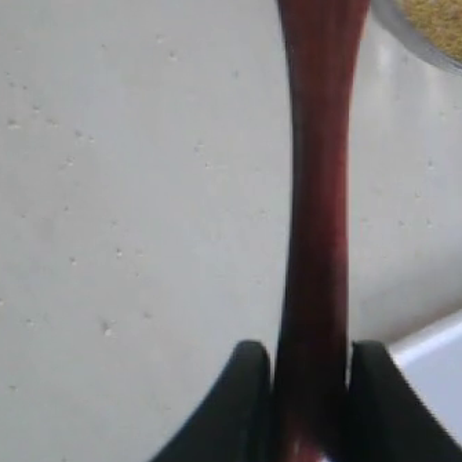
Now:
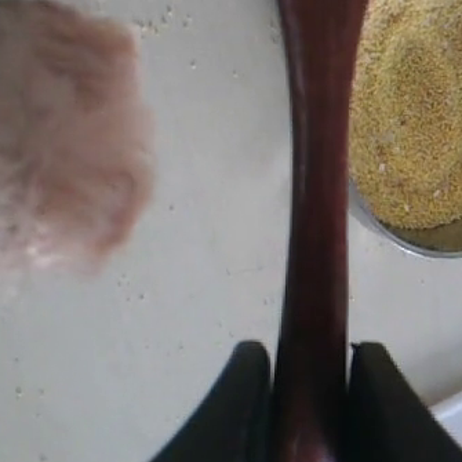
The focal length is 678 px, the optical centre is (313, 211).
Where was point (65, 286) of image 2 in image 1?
[152, 149]
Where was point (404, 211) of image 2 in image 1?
out of view
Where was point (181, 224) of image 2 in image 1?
[250, 88]
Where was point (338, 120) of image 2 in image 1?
moved
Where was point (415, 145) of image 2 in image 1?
out of view
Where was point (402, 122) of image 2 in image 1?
out of view
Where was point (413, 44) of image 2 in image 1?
out of view
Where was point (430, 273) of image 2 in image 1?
out of view
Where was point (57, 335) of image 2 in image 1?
[150, 196]
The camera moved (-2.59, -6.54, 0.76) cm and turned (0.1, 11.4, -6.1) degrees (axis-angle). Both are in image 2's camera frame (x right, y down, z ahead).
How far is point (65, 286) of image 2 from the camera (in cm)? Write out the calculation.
Match in image 1: (152, 149)
Lens distortion: small
Corrected for the turn = (152, 149) rotated by (-0.1, -11.4, 6.1) degrees = (9, 120)
Disparity in y = 120 - 286 = -166 px
Pixels from centre = 120 - 211 = -91 px
Depth = (focal length * move down - pixels from centre * move ahead) / disparity = (678 * (-6.54) - (-91) * 0.76) / (-166) = (-4434.12 - (-69.16)) / (-166) = -4364.96 / (-166) = 26.3 cm
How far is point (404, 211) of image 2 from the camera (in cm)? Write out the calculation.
Match in image 1: out of view, so can't triangulate
Depth: about 28.7 cm
